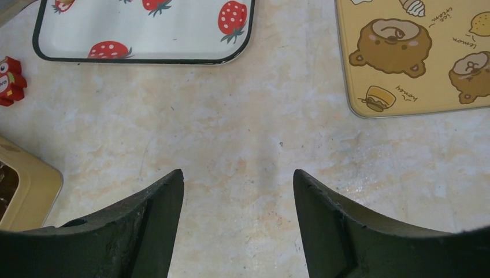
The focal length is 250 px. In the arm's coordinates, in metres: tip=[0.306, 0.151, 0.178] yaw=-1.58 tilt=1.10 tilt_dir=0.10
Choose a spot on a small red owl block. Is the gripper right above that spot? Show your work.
Small red owl block: pixel (13, 80)
Spot straight below the gripper: (269, 185)
Error right in the picture ≈ -0.396 m
Error up in the picture ≈ 0.162 m
Picture right, in the arm's axes = (cos(yaw), sin(yaw)) = (cos(-1.58), sin(-1.58)) = (-0.009, -1.000)
Picture up, in the arm's axes = (-sin(yaw), cos(yaw)) = (1.000, -0.009)
Move = error right · picture right + error up · picture up = -0.396 · (-0.009, -1.000) + 0.162 · (1.000, -0.009) = (0.166, 0.395) m
New position = tip + move = (0.306, 0.151) + (0.166, 0.395) = (0.472, 0.546) m
Distance to move = √(0.166² + 0.395²) = 0.428 m
Lined up (within 0.02 m)? 0.428 ≥ 0.02, so no
